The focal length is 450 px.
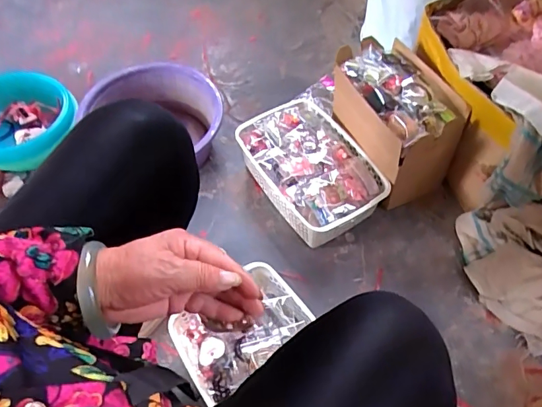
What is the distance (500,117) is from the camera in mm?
749

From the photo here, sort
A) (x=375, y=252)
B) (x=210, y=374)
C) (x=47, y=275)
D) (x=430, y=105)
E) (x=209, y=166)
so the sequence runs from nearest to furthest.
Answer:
(x=47, y=275) → (x=210, y=374) → (x=430, y=105) → (x=375, y=252) → (x=209, y=166)

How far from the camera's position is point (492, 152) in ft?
2.61

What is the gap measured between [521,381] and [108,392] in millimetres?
736

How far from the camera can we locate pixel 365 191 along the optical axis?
2.786 feet

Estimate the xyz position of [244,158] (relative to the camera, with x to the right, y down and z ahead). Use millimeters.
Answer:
(-58, -100, 1016)

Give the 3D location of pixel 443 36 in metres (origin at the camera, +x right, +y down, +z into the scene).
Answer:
(0.305, -0.294, 0.794)

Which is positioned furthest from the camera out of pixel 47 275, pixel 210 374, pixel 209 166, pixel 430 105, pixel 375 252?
pixel 209 166

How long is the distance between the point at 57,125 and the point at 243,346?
0.71 metres

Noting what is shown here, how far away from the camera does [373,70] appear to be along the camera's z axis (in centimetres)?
83.0

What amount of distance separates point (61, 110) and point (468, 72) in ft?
2.86

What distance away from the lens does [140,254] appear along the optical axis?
344 mm

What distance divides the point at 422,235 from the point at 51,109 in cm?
87.5

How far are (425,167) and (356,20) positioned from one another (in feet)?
1.79

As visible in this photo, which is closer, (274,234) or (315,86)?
(274,234)

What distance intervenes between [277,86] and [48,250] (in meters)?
0.82

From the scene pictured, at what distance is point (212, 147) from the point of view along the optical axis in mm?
1023

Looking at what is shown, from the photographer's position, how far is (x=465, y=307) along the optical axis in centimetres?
80.8

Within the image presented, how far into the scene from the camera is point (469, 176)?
84.7cm

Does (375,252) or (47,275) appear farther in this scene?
(375,252)

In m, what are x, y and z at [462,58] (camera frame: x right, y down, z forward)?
(0.321, -0.242, 0.750)

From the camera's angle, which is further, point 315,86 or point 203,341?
point 315,86

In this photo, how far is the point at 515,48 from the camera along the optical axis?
0.83 metres
